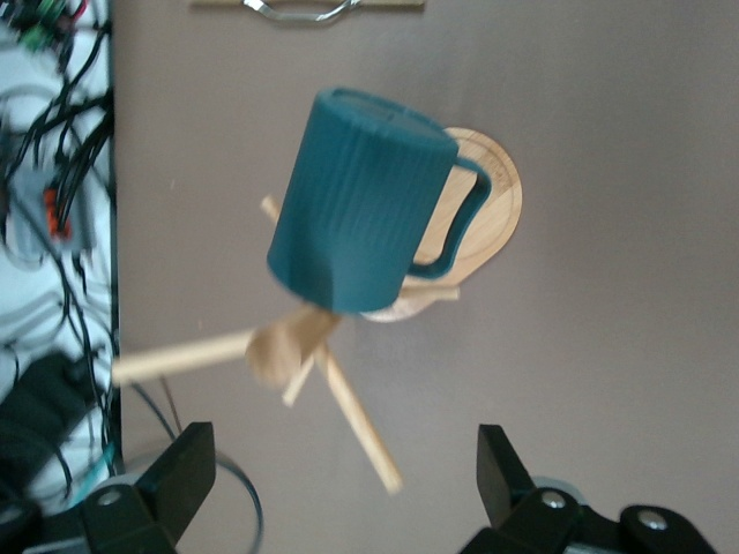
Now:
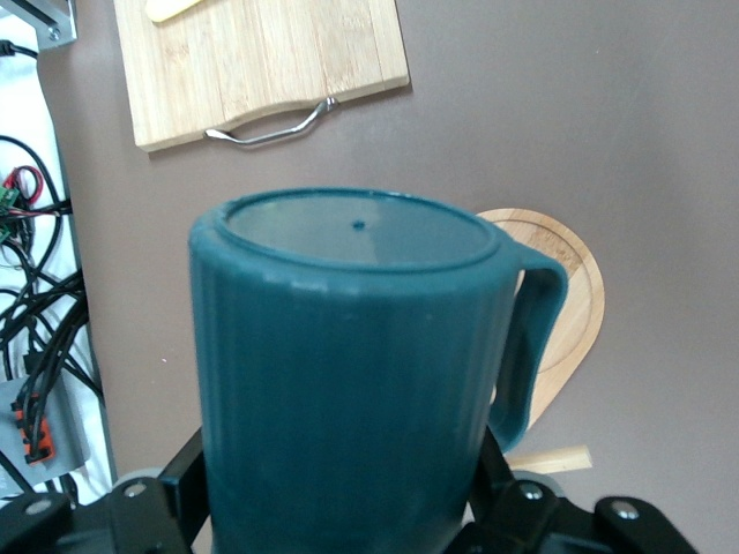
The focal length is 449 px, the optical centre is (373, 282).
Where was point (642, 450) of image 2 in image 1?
[513, 331]
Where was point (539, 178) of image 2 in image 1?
[501, 113]
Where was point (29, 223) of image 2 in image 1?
[70, 38]
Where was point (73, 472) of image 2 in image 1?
[82, 255]
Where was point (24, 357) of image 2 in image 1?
[54, 155]
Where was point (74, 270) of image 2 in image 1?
[105, 90]
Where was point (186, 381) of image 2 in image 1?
[187, 205]
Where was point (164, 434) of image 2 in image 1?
[162, 243]
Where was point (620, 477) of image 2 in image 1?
[492, 346]
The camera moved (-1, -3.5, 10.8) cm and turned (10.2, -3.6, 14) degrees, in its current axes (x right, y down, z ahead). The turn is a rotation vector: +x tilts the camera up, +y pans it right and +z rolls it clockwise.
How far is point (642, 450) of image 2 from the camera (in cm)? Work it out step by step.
In image 1: (513, 331)
Lens distortion: small
With the camera's turn undone = (513, 331) rotated by (-10.2, 3.6, -14) degrees = (567, 374)
Disparity in y = 374 - 450 = -76 px
Pixels from centre = 374 - 282 = 92 px
Depth = (focal length × move down - pixels from centre × move ahead) / disparity = (449 × (-3.5) - 92 × 10.8) / (-76) = (-1571.5 - 993.6) / (-76) = -2565.1 / (-76) = 33.8 cm
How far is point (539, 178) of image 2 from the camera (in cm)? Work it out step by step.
In image 1: (501, 113)
Lens distortion: small
With the camera's turn undone = (501, 113) rotated by (-10.2, 3.6, -14) degrees = (490, 169)
Disparity in x = 490 - 539 = -49 px
Pixels from centre = 490 - 373 = 117 px
Depth = (focal length × move right - pixels from centre × move ahead) / disparity = (449 × (-1) - 117 × 10.8) / (-49) = (-449 - 1263.6) / (-49) = -1712.6 / (-49) = 35.0 cm
